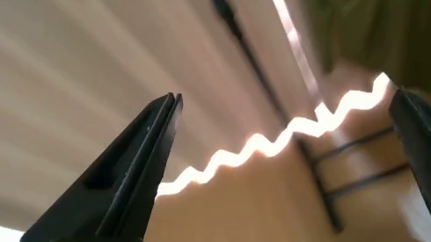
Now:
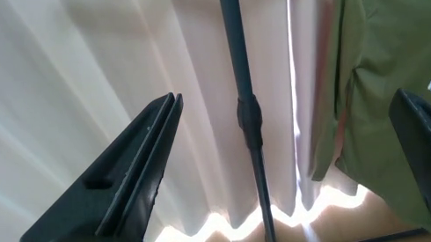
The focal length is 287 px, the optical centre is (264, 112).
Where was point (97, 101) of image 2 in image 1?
[120, 49]
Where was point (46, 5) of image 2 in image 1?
out of view
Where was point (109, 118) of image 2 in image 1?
[133, 61]
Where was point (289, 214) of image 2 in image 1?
[315, 121]
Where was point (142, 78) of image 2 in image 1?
[146, 20]
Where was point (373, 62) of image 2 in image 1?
out of view
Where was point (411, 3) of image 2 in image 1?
out of view
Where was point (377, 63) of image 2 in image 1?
out of view
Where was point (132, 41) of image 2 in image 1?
out of view
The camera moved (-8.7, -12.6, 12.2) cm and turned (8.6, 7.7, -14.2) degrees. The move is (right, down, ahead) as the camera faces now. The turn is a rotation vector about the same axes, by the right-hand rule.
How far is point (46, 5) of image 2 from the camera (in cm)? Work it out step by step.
In image 1: out of view, so can't triangulate
Estimated depth: about 41.5 cm
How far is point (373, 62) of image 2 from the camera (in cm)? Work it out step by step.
In image 1: out of view, so can't triangulate
Estimated depth: about 39.3 cm
